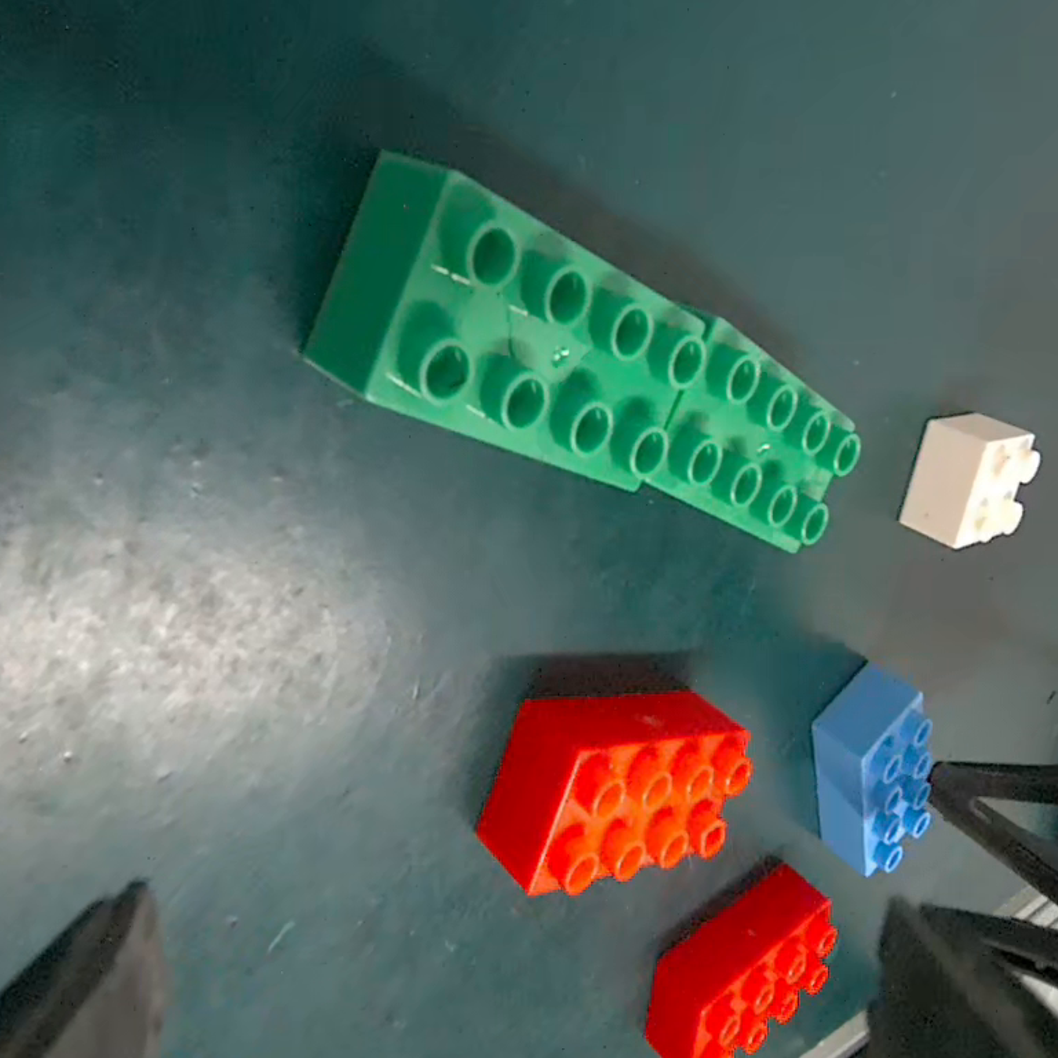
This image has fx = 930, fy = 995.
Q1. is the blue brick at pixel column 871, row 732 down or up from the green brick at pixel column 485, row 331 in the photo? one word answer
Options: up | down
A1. down

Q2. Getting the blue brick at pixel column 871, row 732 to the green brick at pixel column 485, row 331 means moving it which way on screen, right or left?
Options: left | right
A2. left

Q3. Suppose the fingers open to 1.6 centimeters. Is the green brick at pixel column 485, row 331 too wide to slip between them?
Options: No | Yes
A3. Yes

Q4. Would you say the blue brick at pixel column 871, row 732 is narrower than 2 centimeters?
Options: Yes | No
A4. No

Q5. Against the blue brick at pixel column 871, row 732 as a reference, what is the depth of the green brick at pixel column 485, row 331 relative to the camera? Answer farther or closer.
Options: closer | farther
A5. closer

